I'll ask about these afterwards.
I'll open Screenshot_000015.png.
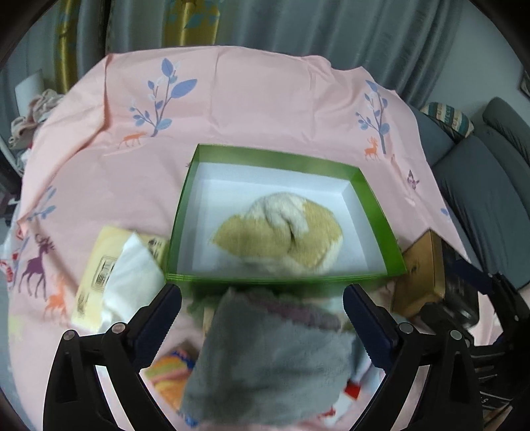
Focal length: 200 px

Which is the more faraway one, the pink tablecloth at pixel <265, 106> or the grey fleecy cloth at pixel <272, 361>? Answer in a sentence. Comparing how far the pink tablecloth at pixel <265, 106> and the grey fleecy cloth at pixel <272, 361> are from the camera, the farther is the pink tablecloth.
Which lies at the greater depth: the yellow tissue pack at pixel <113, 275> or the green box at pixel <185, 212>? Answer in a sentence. For the yellow tissue pack at pixel <113, 275> versus the green box at pixel <185, 212>, the deeper object is the green box.
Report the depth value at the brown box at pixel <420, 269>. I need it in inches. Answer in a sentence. Along the camera's viewing axis, the brown box at pixel <420, 269> is 8.7 inches out.
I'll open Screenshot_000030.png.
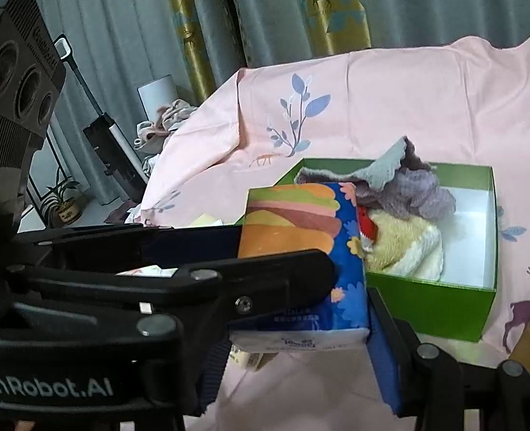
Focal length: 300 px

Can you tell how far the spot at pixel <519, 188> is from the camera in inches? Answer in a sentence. From the viewpoint of this photo, the spot at pixel <519, 188> is 12.5 inches away.
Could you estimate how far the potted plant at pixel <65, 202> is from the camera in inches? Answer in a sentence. By my estimate, the potted plant at pixel <65, 202> is 78.5 inches from the camera.
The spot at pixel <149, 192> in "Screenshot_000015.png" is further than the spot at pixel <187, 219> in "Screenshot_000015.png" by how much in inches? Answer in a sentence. Relative to the camera, the spot at pixel <149, 192> in "Screenshot_000015.png" is deeper than the spot at pixel <187, 219> in "Screenshot_000015.png" by 1.9 inches.
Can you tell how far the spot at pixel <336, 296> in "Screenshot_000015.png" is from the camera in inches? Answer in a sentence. The camera sees the spot at pixel <336, 296> in "Screenshot_000015.png" at a depth of 9.4 inches.
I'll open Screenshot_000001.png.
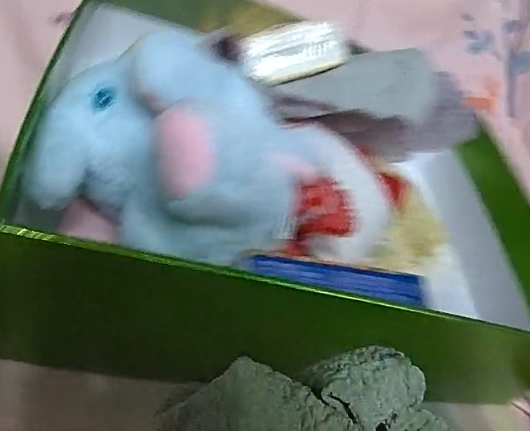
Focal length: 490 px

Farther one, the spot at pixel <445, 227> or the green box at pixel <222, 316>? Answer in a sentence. Of the spot at pixel <445, 227> and the green box at pixel <222, 316>, the one farther from the camera is the spot at pixel <445, 227>.
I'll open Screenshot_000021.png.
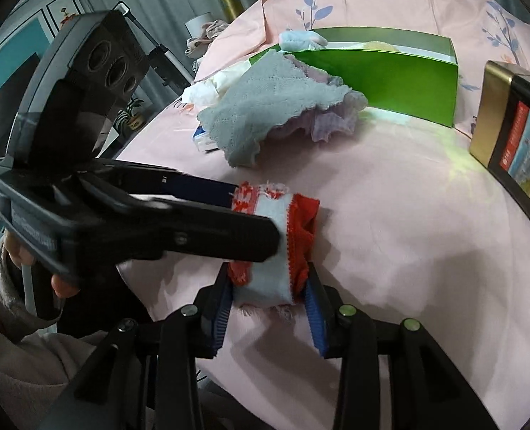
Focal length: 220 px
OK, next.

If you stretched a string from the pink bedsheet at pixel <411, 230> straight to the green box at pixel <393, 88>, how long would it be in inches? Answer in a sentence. The vector from the pink bedsheet at pixel <411, 230> to the green box at pixel <393, 88> has a length of 6.1 inches.
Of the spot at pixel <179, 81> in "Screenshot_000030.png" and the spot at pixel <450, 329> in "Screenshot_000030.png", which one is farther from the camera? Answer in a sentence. Looking at the spot at pixel <450, 329> in "Screenshot_000030.png" and the spot at pixel <179, 81> in "Screenshot_000030.png", the one further back is the spot at pixel <179, 81> in "Screenshot_000030.png".
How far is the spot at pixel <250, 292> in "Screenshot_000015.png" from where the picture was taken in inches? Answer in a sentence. The picture puts the spot at pixel <250, 292> in "Screenshot_000015.png" at a depth of 6.7 inches.
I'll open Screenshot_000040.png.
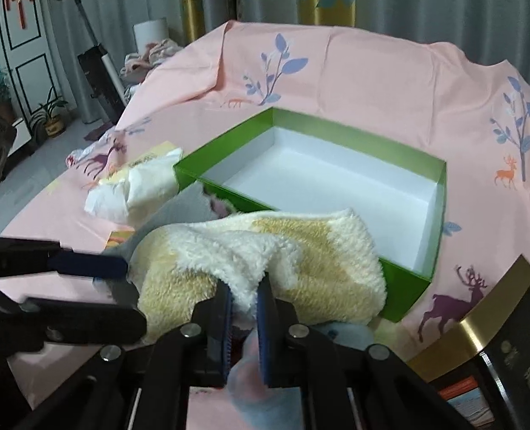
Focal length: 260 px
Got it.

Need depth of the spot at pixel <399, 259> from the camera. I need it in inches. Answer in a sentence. In camera coordinates, the spot at pixel <399, 259> has a depth of 9.9 inches.
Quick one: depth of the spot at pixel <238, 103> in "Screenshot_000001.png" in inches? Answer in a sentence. The spot at pixel <238, 103> in "Screenshot_000001.png" has a depth from the camera of 6.2 inches.
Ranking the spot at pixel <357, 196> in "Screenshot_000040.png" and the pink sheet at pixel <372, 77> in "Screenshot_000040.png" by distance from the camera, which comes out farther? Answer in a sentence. Measured from the camera, the farther of the spot at pixel <357, 196> in "Screenshot_000040.png" and the pink sheet at pixel <372, 77> in "Screenshot_000040.png" is the pink sheet at pixel <372, 77> in "Screenshot_000040.png".
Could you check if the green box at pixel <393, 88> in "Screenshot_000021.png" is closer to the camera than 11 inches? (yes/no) Yes
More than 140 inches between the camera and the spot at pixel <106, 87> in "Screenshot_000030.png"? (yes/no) No
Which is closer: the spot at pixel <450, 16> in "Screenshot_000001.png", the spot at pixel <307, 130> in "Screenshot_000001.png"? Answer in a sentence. Of the spot at pixel <307, 130> in "Screenshot_000001.png" and the spot at pixel <450, 16> in "Screenshot_000001.png", the one nearer the lens is the spot at pixel <307, 130> in "Screenshot_000001.png".
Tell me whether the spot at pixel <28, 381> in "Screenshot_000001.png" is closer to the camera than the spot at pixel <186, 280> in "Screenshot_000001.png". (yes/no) No
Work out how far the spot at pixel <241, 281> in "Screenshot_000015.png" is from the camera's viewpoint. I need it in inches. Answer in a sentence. The estimated depth of the spot at pixel <241, 281> in "Screenshot_000015.png" from the camera is 6.6 inches.
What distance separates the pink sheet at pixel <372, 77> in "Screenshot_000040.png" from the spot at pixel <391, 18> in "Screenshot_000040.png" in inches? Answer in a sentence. The straight-line distance between the pink sheet at pixel <372, 77> in "Screenshot_000040.png" and the spot at pixel <391, 18> in "Screenshot_000040.png" is 19.1 inches.
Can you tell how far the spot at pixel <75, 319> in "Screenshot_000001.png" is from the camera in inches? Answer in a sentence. The camera is separated from the spot at pixel <75, 319> in "Screenshot_000001.png" by 5.3 inches.
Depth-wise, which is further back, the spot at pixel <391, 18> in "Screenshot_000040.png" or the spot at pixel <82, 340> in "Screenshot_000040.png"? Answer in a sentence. Comparing how far the spot at pixel <391, 18> in "Screenshot_000040.png" and the spot at pixel <82, 340> in "Screenshot_000040.png" are from the camera, the farther is the spot at pixel <391, 18> in "Screenshot_000040.png".
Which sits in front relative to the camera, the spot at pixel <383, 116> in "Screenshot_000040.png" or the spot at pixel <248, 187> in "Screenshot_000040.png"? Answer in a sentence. Of the spot at pixel <383, 116> in "Screenshot_000040.png" and the spot at pixel <248, 187> in "Screenshot_000040.png", nearest the camera position is the spot at pixel <248, 187> in "Screenshot_000040.png".
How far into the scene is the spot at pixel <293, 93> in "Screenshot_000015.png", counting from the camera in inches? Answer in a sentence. From the lens, the spot at pixel <293, 93> in "Screenshot_000015.png" is about 16.5 inches away.
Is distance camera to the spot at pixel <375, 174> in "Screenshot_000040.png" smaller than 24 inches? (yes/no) Yes
